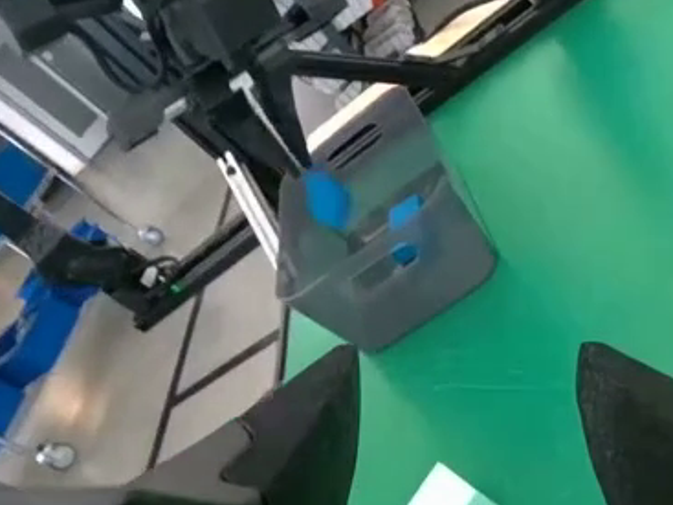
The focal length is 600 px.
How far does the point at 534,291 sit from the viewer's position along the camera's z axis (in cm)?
35.3

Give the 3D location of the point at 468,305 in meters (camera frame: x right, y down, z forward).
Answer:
(0.089, 0.036, 0.387)

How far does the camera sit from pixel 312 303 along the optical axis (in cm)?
39.3

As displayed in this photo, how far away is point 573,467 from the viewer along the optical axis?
0.267 metres

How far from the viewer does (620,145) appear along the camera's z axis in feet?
1.231

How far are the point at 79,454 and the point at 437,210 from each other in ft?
9.060

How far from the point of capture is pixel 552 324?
0.327m

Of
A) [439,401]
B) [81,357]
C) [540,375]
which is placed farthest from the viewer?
[81,357]

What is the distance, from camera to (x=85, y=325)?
339.4 cm

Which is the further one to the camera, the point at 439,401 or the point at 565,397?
the point at 439,401

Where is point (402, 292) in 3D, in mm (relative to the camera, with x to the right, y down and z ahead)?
(45, 27, 390)

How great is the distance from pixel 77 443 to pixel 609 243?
2.884 meters

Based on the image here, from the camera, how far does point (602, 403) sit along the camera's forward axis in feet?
0.287

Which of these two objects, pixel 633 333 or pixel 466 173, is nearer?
pixel 633 333

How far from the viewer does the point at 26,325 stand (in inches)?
123.00

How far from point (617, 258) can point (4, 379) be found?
320.9 cm

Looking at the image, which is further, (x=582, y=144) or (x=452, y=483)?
(x=582, y=144)

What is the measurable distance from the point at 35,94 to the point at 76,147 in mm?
375

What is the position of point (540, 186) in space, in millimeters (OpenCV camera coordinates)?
(146, -47, 410)

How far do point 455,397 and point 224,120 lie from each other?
0.236 meters

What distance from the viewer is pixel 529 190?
41.5 centimetres

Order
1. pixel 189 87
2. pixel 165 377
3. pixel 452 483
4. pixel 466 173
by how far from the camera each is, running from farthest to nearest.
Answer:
pixel 165 377
pixel 466 173
pixel 189 87
pixel 452 483

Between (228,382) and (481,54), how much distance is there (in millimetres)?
1800
